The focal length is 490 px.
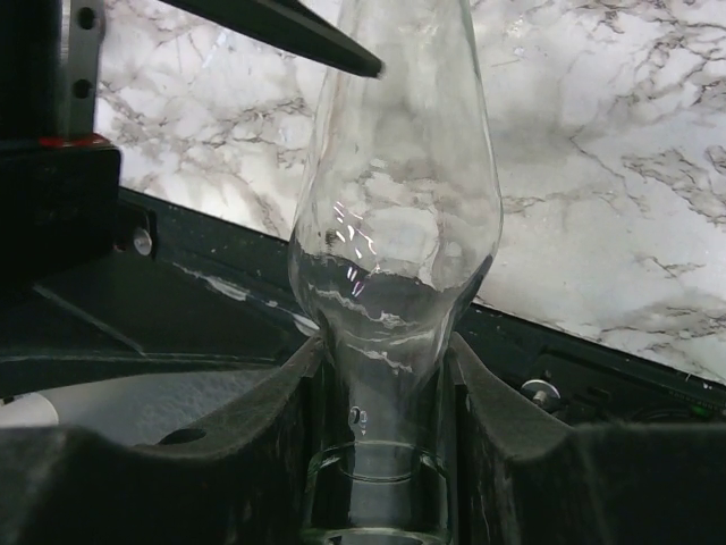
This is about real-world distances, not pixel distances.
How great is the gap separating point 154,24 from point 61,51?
1.160 ft

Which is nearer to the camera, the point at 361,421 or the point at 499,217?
the point at 361,421

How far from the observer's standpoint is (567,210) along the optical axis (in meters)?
0.290

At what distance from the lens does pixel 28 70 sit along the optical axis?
0.480 feet

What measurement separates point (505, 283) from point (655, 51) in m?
0.159

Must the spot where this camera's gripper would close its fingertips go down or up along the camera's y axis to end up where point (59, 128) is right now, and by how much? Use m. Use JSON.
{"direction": "up", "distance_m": 0.063}

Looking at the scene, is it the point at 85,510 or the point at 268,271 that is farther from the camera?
the point at 268,271

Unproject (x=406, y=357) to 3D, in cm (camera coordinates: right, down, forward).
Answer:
(1.0, 2.0, 11.4)

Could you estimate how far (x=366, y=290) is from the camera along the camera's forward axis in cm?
11.6

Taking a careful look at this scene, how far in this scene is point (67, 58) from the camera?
146mm

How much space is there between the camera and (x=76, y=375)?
0.140 metres

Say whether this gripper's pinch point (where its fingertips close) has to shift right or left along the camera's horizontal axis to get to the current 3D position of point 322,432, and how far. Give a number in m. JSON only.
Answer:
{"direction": "left", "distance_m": 0.018}

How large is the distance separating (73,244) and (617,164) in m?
0.263

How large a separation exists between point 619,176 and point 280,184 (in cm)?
26.1

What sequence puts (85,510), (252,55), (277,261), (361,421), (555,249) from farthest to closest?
1. (277,261)
2. (252,55)
3. (555,249)
4. (361,421)
5. (85,510)

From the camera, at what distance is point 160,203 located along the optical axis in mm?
518

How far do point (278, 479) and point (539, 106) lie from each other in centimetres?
27.0

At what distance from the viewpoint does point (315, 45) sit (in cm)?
10.9

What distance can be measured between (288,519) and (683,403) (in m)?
0.280

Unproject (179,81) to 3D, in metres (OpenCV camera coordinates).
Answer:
(-0.160, -0.169, 0.450)

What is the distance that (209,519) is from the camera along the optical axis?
5.7 cm

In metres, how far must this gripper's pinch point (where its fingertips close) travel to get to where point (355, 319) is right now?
0.035

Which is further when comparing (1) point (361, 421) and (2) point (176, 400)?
(2) point (176, 400)

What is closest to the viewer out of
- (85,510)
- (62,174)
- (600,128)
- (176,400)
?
(85,510)

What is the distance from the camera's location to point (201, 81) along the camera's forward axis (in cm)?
43.6

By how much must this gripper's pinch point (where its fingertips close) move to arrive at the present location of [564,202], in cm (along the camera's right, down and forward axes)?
(11.4, -6.2, 14.1)

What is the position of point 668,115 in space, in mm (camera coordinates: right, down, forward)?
(162, -84, 246)
